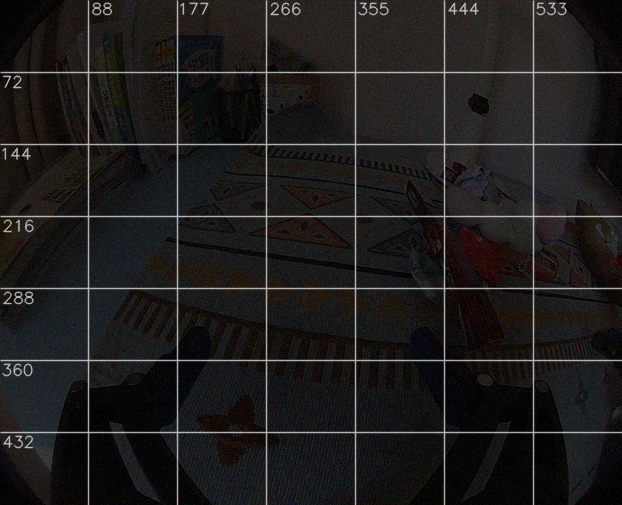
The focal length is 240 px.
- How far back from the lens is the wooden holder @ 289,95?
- 11.5 inches.
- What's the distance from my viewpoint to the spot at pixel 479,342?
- 4.1 inches.
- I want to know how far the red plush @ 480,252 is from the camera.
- 6.6 inches.
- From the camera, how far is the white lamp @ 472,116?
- 10.1 inches.
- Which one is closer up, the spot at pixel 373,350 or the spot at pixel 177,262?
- The spot at pixel 373,350.
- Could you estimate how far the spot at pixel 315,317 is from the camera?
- 5.9 inches.
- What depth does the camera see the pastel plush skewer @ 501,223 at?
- 6.3 inches.
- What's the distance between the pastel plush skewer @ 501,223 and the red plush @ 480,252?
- 1.5 inches.
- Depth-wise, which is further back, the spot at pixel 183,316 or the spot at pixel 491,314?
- The spot at pixel 183,316.
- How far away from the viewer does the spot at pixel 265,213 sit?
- 8.8 inches.
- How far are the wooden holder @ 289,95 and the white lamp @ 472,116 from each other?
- 11.3 inches.
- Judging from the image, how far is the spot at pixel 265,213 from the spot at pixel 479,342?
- 8.0 inches.
